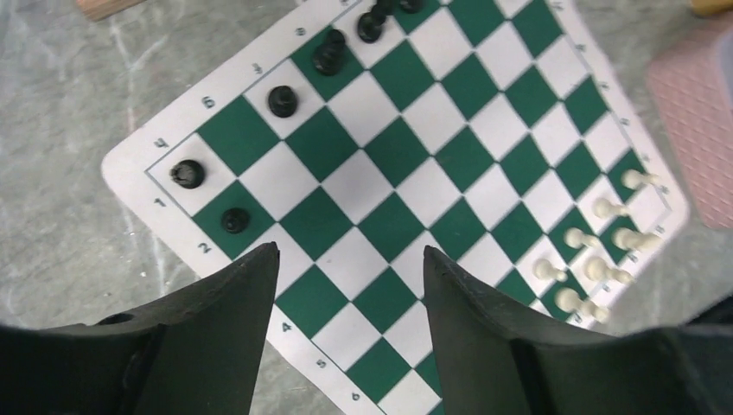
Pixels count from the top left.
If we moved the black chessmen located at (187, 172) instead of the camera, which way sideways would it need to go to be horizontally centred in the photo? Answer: Right.
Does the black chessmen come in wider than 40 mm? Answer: Nope.
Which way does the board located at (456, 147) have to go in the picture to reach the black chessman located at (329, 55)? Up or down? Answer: Up.
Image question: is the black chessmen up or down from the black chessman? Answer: Down.
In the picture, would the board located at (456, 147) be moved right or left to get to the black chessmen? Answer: Left.
